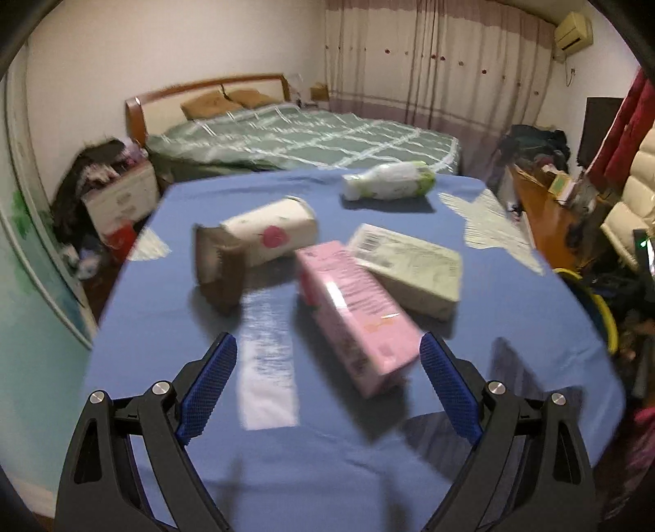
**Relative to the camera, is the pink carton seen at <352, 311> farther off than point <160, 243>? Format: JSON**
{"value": false}

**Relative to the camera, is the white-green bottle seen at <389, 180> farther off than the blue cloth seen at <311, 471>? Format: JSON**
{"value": true}

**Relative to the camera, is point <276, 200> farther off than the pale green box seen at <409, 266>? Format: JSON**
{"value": true}

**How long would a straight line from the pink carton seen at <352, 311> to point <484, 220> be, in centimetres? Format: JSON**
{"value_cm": 35.0}

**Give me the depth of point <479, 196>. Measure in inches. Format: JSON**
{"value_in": 16.6}

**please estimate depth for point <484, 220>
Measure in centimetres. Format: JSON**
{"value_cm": 37.1}

